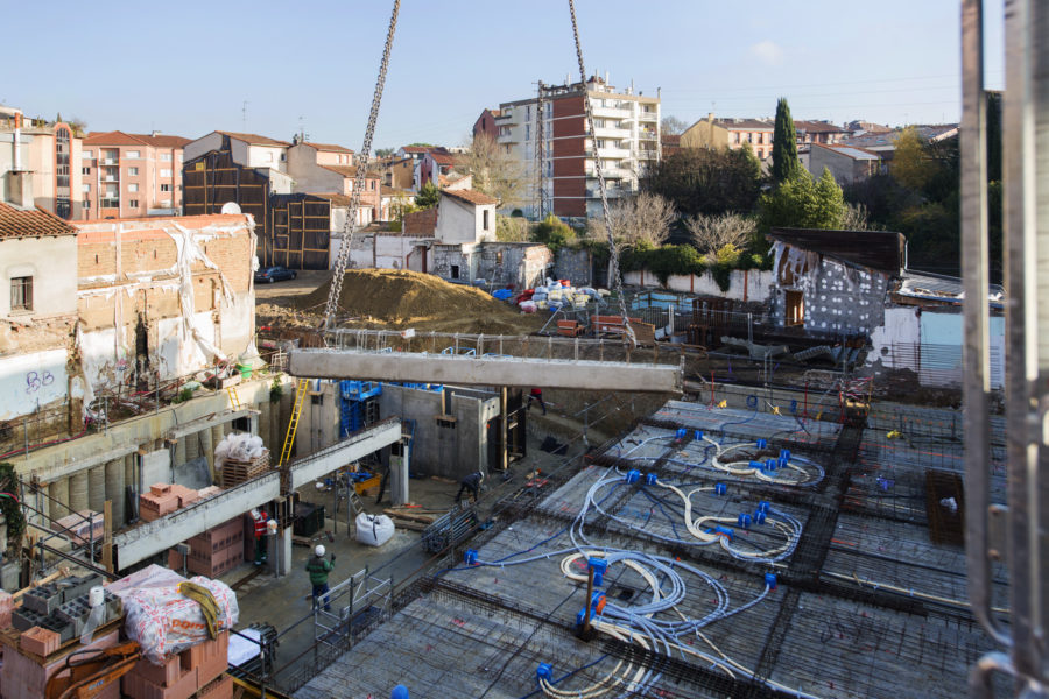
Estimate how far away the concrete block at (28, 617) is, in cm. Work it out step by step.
Opposite edges: (12, 612), (39, 624)
Physical size ≈ 28.0 cm
Apparent size = √((39 − 12)² + (624 − 612)²) = 30 px
Focal length ≈ 790 px
Depth = focal length × physical size ÷ apparent size = 790 × 28.0 ÷ 30 = 737.3 cm
